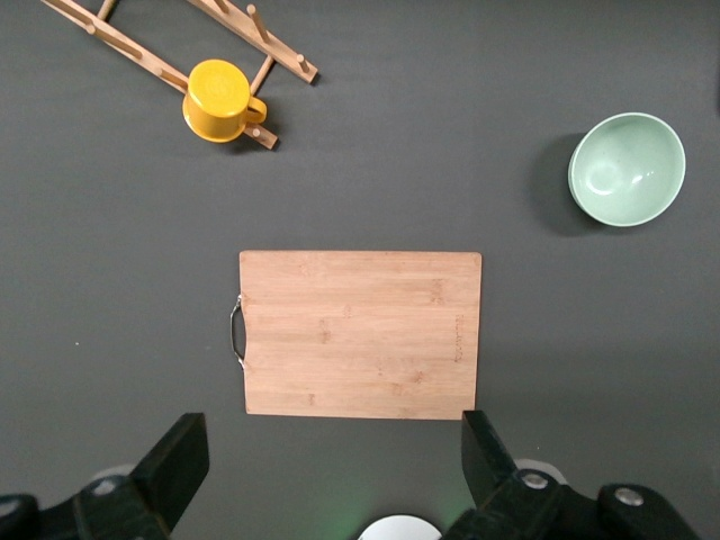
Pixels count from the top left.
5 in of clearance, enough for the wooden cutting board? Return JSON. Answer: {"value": false}
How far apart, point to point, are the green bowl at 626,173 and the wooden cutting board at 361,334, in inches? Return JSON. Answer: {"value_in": 16.1}
